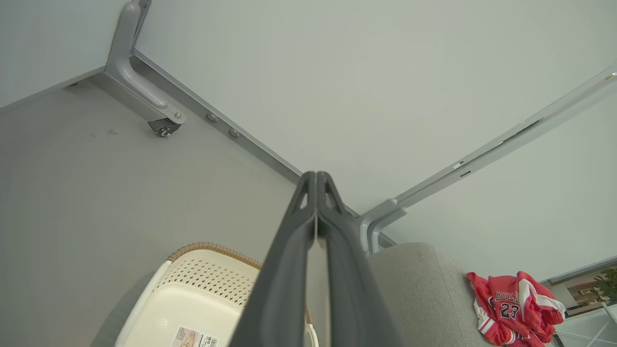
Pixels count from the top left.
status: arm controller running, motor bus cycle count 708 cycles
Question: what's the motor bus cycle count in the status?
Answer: the motor bus cycle count is 708 cycles.

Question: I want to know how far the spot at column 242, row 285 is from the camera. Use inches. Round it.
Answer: around 18 in

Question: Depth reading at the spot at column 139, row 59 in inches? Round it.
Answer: around 25 in

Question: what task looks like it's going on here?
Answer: maybe putting clothes in a basket

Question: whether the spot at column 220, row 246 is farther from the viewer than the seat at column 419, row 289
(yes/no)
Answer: no

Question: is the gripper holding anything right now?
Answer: no, it looks empty

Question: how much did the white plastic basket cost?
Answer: can't tell from the photo

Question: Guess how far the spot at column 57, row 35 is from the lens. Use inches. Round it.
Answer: around 14 in

